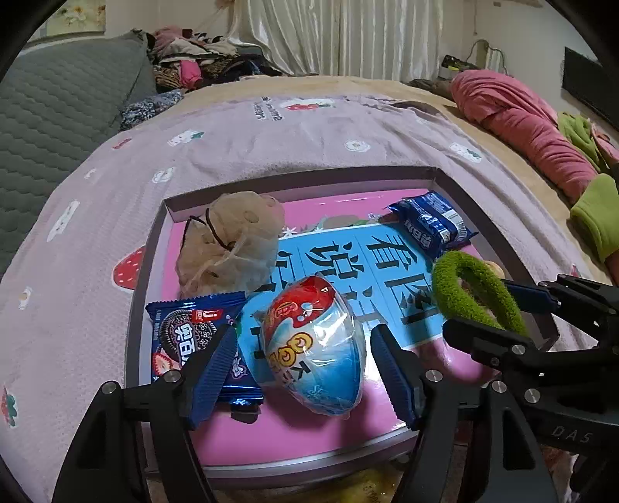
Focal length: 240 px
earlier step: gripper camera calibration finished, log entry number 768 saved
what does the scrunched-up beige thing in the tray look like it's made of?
sheer mesh fabric
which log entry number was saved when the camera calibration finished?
number 768
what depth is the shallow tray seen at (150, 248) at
6.5 in
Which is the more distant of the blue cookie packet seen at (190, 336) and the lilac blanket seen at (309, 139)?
the lilac blanket
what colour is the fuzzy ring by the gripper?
bright green
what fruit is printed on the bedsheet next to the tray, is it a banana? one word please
strawberry
